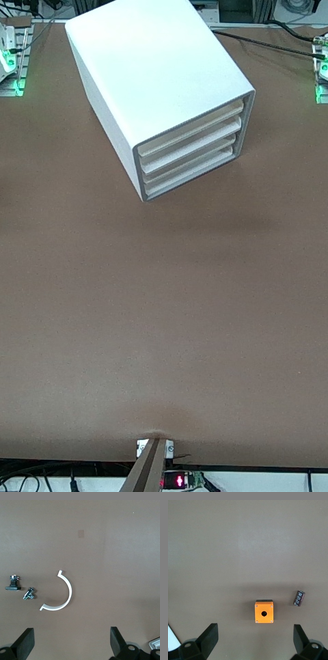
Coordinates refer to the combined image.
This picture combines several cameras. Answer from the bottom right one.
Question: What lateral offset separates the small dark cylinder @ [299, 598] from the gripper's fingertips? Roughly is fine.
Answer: right by 0.15 metres

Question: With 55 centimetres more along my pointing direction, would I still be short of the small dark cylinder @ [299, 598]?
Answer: no

